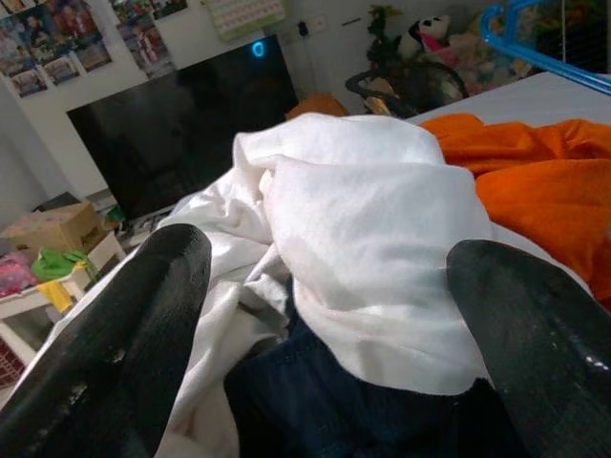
camera-to-surface at column 481, row 311 distance: 9 centimeters
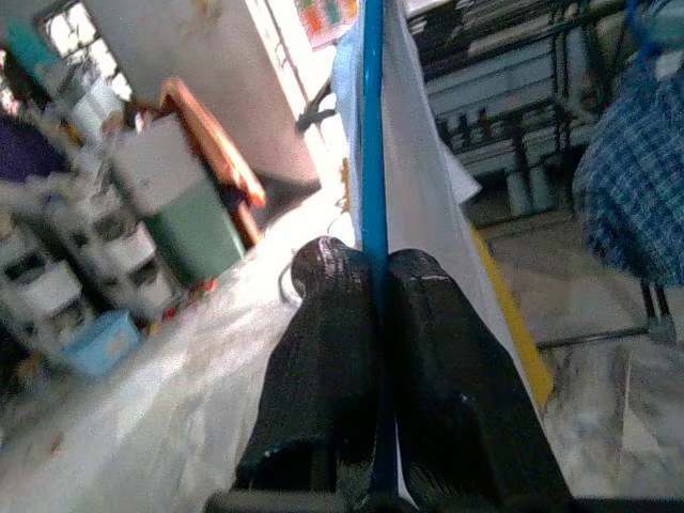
camera-to-surface at column 680, row 378 distance: 91 centimeters
